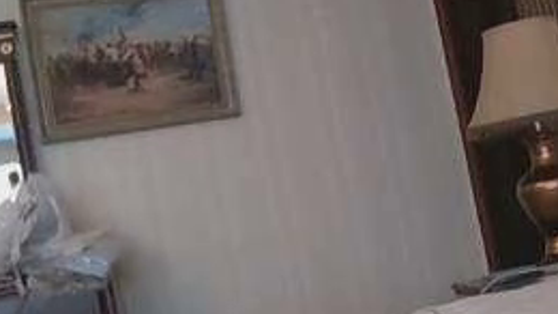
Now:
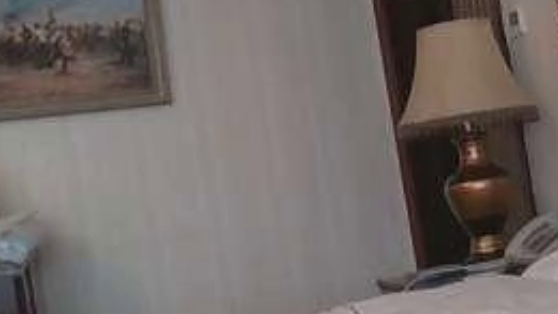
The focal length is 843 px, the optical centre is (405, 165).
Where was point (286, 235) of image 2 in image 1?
[358, 241]
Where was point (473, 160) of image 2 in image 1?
[544, 160]
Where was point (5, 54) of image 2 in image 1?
[80, 75]
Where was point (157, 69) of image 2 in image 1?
[226, 83]
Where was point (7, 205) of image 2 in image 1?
[87, 221]
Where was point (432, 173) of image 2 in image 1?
[502, 174]
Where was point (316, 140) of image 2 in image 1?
[384, 146]
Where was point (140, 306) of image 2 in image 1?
out of view
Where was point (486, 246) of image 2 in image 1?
out of view
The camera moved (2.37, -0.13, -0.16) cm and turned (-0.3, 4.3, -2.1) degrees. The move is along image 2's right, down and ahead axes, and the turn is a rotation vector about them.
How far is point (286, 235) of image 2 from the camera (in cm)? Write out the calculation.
Same point in image 1: (358, 241)
Lens distortion: small
Without the rotation = (358, 241) rotated by (0.3, -4.3, 2.1) degrees = (291, 234)
Parallax in x = 291 − 286 = 5 px, too small to triangulate
Depth ≈ 367.3 cm
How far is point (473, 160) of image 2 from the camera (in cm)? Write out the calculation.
Same point in image 1: (544, 160)
Lens distortion: small
Without the rotation = (544, 160) rotated by (0.3, -4.3, 2.1) degrees = (480, 160)
Parallax in x = 480 − 473 = 7 px, too small to triangulate
Depth ≈ 254.7 cm
